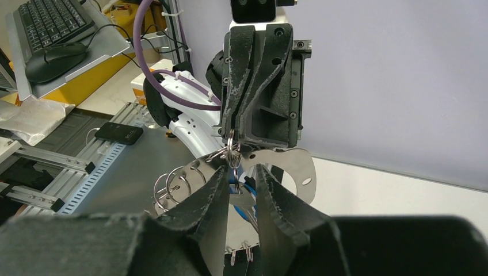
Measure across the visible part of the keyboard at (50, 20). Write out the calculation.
True size ≈ 14.2 cm
Edges: (23, 28), (86, 12)
Apparent size = sqrt((86 - 23)^2 + (28 - 12)^2) = 65 px
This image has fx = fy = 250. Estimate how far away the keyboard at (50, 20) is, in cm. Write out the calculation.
Depth = focal length * true size / apparent size = 250 * 14.2 / 65 = 54.6 cm
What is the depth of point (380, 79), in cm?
59.2
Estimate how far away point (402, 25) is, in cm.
50.4
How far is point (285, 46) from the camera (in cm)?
19.6
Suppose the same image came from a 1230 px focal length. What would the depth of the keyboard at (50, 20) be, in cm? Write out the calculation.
Depth = focal length * true size / apparent size = 1230 * 14.2 / 65 = 268.7 cm
